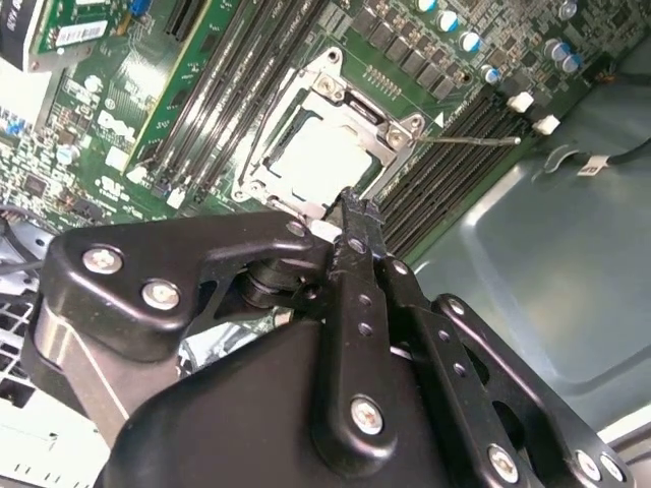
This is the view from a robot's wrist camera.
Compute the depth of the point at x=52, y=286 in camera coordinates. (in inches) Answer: About 2.6 inches
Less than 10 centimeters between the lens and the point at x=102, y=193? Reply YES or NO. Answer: NO
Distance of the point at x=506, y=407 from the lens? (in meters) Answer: About 0.098 meters
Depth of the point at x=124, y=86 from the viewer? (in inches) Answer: About 8.2 inches
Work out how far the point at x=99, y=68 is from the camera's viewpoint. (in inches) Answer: About 8.0 inches
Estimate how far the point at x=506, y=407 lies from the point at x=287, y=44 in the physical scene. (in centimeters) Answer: About 17.9 centimeters
